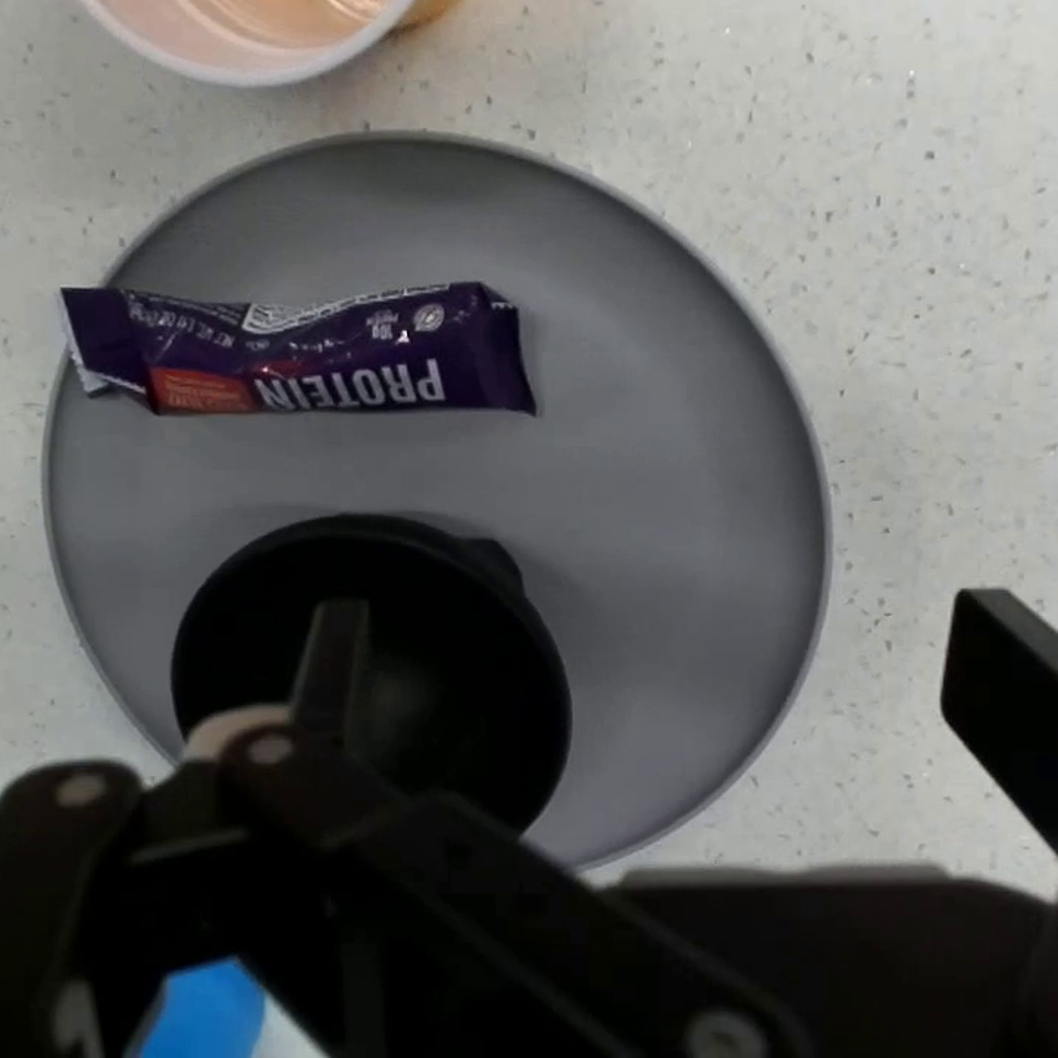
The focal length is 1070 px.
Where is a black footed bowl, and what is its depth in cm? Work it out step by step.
Position in the image: (462, 722)
Edges: (197, 593), (569, 703)
Span in pixels = sqrt((569 - 197)^2 + (703 - 593)^2) = 388 px
Actual span ≈ 11.3 cm
Depth = focal length * actual span / span in pixels = 1070 * 11.3 / 388 = 31.2 cm
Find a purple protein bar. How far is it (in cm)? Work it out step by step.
Position in the image: (301, 354)
Edges: (72, 348), (520, 348)
Span in pixels = 520 - 72 = 448 px
Actual span ≈ 14.4 cm
Depth = focal length * actual span / span in pixels = 1070 * 14.4 / 448 = 34.4 cm
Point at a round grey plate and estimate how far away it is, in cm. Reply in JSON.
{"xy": [684, 485], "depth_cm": 34.3}
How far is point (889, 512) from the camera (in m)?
0.34
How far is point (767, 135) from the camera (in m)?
0.31
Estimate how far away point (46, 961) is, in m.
0.08
